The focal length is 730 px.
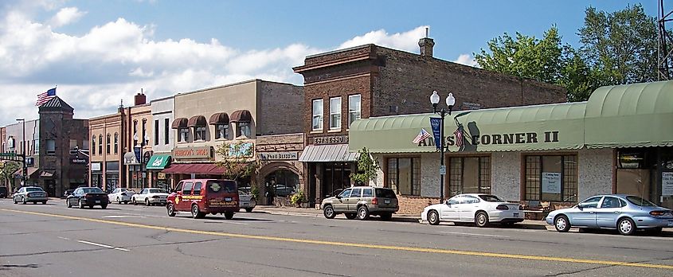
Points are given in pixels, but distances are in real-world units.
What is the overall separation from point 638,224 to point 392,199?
11.8 meters

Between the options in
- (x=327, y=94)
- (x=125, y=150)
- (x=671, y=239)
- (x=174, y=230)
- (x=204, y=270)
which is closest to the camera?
(x=204, y=270)

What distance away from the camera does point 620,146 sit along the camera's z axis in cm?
2652

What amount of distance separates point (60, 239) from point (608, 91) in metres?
19.9

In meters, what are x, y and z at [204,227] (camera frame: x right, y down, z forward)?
(-4.66, 3.13, 25.62)

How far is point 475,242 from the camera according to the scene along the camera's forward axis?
19.0 metres

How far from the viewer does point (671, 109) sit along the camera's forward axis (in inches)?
984

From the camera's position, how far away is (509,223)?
26875 millimetres

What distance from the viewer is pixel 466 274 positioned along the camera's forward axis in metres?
12.8

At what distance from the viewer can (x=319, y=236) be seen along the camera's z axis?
2150cm

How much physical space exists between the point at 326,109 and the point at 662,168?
1894 centimetres

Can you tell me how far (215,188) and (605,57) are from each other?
129 feet

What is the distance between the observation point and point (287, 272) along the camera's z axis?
13344mm

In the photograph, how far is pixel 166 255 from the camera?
54.0 ft

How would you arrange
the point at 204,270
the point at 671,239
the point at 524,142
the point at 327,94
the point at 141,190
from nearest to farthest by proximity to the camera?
the point at 204,270, the point at 671,239, the point at 524,142, the point at 327,94, the point at 141,190

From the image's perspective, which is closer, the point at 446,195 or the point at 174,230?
the point at 174,230

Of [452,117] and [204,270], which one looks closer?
[204,270]

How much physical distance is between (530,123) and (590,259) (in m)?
15.7

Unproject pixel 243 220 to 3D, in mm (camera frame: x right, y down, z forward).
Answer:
(-3869, 3422, 30188)

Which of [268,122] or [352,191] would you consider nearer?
[352,191]

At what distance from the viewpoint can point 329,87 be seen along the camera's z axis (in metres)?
40.8

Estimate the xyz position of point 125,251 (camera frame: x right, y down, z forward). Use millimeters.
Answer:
(-5121, 2734, 17641)

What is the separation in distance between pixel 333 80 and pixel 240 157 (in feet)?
32.9
